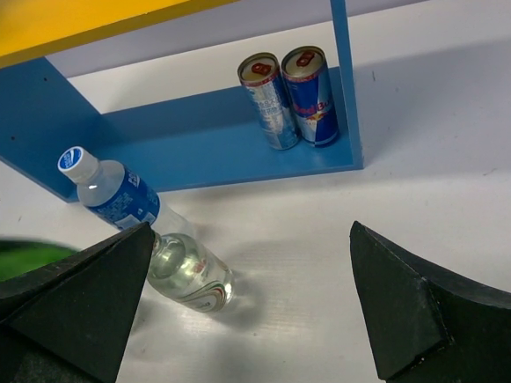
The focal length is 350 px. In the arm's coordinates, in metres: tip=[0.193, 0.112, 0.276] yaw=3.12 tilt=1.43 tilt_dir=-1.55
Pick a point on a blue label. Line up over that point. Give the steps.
Blue label: at (135, 204)
Going straight down, the gripper lands at: (336, 334)
Error right in the image ≈ -0.188 m
Error up in the image ≈ 0.120 m
Image right, in the arm's axes = (cos(yaw), sin(yaw)) = (cos(3.12), sin(3.12)) = (-1.000, 0.022)
Image up, in the arm's axes = (-sin(yaw), cos(yaw)) = (-0.022, -1.000)
Move = error right × image right + error up × image up = -0.188 × (-1.000, 0.022) + 0.120 × (-0.022, -1.000) = (0.185, -0.124) m
Goal = tip + move = (0.193, 0.112) + (0.185, -0.124) = (0.378, -0.012) m
Distance to move = √(0.185² + (-0.124)²) = 0.223 m
Lined up before moving (within 0.02 m)? 0.223 ≥ 0.02, so no
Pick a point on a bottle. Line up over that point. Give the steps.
Bottle: at (110, 189)
Going straight down, the gripper lands at: (336, 334)
Error right in the image ≈ -0.195 m
Error up in the image ≈ 0.121 m
Image right, in the arm's axes = (cos(yaw), sin(yaw)) = (cos(3.12), sin(3.12)) = (-1.000, 0.022)
Image up, in the arm's axes = (-sin(yaw), cos(yaw)) = (-0.022, -1.000)
Move = error right × image right + error up × image up = -0.195 × (-1.000, 0.022) + 0.121 × (-0.022, -1.000) = (0.192, -0.125) m
Goal = tip + move = (0.193, 0.112) + (0.192, -0.125) = (0.385, -0.013) m
Distance to move = √(0.192² + (-0.125)²) = 0.229 m
Lined up before moving (within 0.02 m)? 0.229 ≥ 0.02, so no
